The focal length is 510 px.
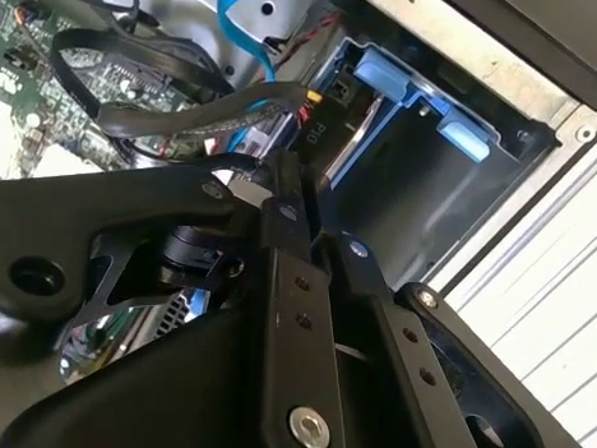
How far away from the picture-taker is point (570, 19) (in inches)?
5.13

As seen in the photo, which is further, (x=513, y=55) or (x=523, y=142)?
(x=523, y=142)

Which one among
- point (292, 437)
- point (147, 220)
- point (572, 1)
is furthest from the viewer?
point (572, 1)

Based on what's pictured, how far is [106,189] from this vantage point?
0.309ft

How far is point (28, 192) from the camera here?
8.3 centimetres

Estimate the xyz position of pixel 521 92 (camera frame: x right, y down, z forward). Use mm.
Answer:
(61, -36, 139)

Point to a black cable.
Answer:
(167, 119)

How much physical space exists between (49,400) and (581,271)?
35.8cm

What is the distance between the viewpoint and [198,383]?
2.92 inches

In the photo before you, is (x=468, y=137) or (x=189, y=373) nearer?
(x=189, y=373)

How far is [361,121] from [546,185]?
0.192ft

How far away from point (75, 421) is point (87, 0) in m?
0.281

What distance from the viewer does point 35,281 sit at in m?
0.072

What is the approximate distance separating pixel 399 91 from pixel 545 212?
22.3 cm

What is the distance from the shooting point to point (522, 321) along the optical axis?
1.200 ft

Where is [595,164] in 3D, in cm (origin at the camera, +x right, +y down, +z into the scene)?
(18.1, -3.7, 31.3)

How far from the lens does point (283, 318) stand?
8.4cm

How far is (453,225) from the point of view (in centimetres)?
18.0
